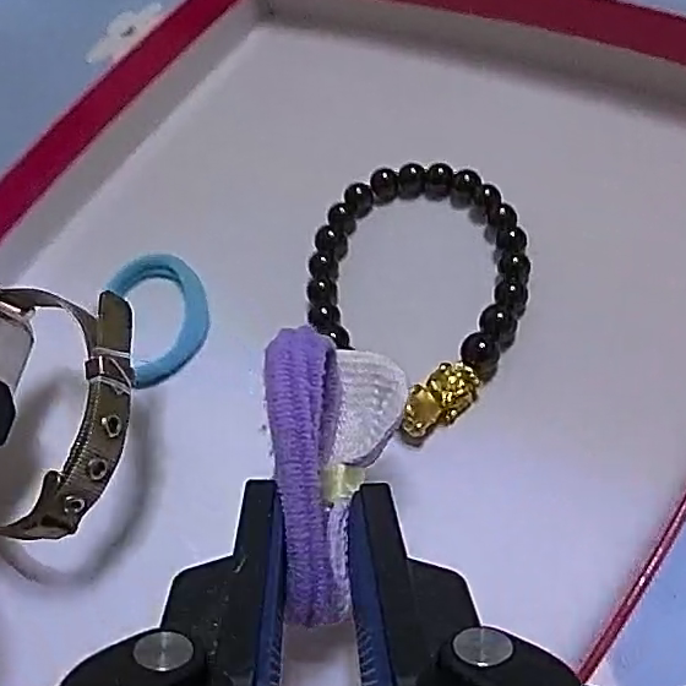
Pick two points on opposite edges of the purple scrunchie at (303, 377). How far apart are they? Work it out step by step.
True size: about 5.2 cm
Edge pixels: (298, 327), (316, 624)
Apparent size = sqrt((316 - 298)^2 + (624 - 327)^2) = 298 px
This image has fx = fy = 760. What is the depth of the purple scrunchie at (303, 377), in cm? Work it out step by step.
Distance = focal length * true size / apparent size = 760 * 5.2 / 298 = 13.3 cm
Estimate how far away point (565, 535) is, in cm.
13.4
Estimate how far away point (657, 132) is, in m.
0.17
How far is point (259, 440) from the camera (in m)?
0.17
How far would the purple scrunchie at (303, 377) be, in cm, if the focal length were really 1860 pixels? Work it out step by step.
Distance = focal length * true size / apparent size = 1860 * 5.2 / 298 = 32.5 cm
